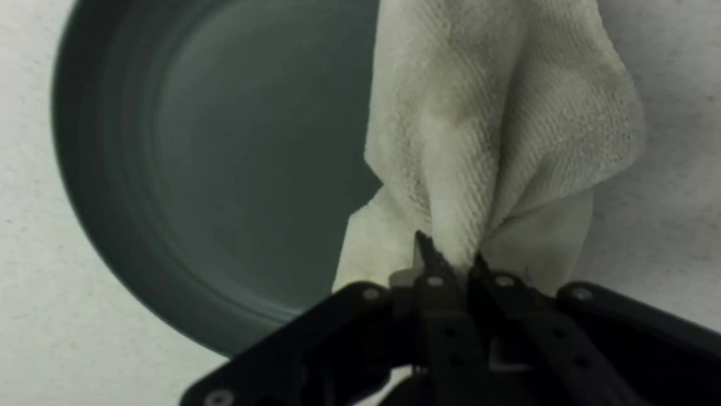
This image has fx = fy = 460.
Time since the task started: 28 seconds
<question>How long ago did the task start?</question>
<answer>The task started 28 seconds ago.</answer>
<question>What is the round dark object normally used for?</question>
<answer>It is normally used for serving food.</answer>
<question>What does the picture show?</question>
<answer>A black gripper holds a cream cloth over the edge of a dark green plate on a pale surface.</answer>
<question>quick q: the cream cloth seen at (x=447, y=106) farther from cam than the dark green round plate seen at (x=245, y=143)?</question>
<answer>no</answer>
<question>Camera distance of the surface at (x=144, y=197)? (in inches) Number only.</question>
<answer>9.9</answer>
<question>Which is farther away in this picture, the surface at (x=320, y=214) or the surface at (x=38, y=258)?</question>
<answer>surface at (x=38, y=258)</answer>
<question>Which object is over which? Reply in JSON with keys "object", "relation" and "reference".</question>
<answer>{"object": "cream cloth", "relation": "over", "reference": "dark green plate"}</answer>
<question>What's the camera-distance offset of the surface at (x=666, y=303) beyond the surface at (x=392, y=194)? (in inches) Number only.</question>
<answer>3.9</answer>
